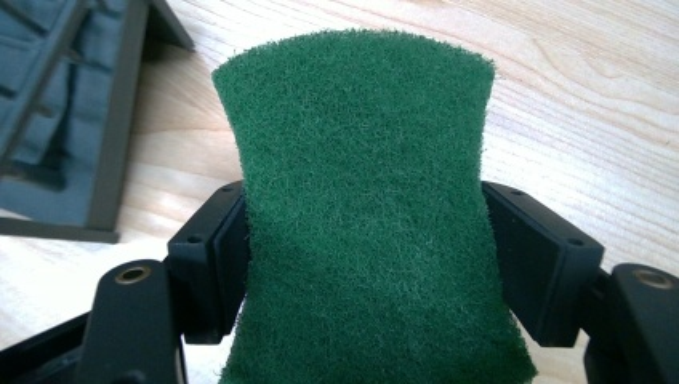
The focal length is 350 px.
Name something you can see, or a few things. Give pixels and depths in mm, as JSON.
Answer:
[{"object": "basket", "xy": [72, 119], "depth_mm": 124}]

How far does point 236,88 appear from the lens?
84 mm

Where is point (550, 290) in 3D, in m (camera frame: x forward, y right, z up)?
(0.069, 0.042, -0.020)

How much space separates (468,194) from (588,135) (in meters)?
0.105

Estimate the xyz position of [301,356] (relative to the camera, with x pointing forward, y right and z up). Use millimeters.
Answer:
(75, -8, -36)

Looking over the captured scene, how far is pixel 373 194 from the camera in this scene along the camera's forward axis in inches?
3.11

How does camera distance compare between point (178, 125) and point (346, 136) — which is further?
point (178, 125)

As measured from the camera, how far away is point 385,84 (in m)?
0.081

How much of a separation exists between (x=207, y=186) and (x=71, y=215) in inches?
1.96

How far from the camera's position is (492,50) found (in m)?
0.158

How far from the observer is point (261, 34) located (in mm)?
162

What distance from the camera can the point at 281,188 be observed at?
0.265 feet

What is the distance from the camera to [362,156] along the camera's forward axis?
3.15 inches

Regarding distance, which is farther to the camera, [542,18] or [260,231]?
[542,18]

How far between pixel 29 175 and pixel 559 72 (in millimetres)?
214

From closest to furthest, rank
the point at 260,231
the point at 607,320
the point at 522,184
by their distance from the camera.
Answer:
the point at 607,320
the point at 260,231
the point at 522,184

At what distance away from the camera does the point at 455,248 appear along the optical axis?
79 mm

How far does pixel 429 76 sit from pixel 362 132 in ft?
0.070
